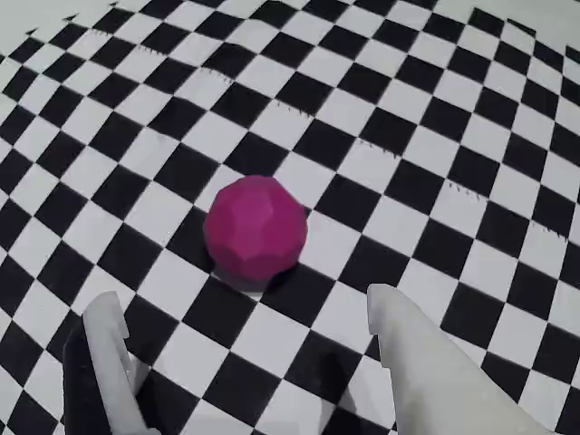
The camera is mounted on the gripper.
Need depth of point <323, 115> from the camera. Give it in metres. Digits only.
0.207
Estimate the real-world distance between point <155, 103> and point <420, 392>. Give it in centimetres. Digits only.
17.3
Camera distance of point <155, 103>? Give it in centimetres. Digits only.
20.3
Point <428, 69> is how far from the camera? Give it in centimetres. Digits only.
22.6
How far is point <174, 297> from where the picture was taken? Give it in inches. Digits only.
6.5
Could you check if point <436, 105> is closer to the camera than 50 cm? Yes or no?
yes
